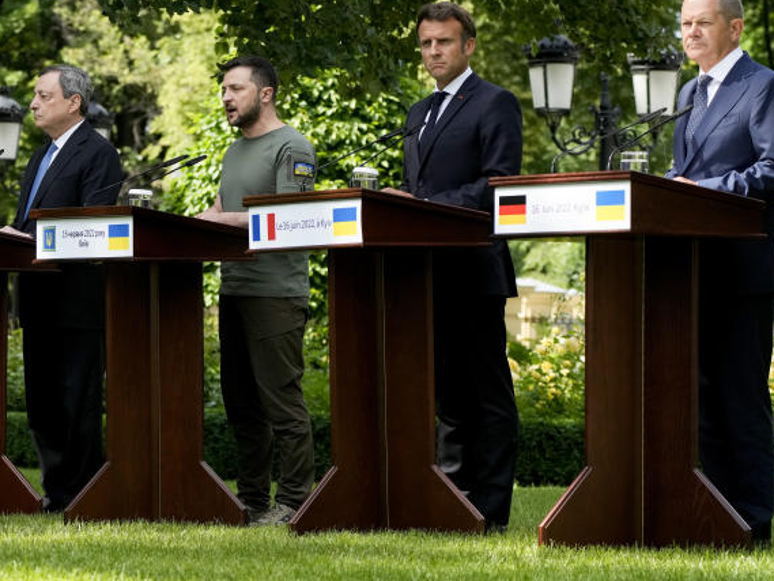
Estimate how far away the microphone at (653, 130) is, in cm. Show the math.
Edge pixels: (603, 167), (692, 106)
Actual size across the view ≈ 39.4 cm
Size in pixels = √((692 − 603)² + (167 − 106)²) = 108 px
Focal length ≈ 3320 px
Distance from the camera = focal length × actual size / size in pixels = 3320 × 39.4 / 108 = 1211.2 cm
